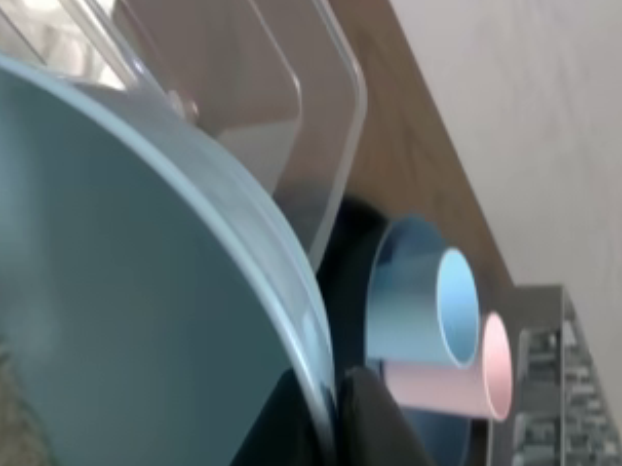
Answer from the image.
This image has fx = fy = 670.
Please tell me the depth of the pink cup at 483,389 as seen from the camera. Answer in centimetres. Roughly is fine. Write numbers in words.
forty-seven centimetres
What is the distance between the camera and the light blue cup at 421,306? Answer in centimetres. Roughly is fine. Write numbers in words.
forty-two centimetres
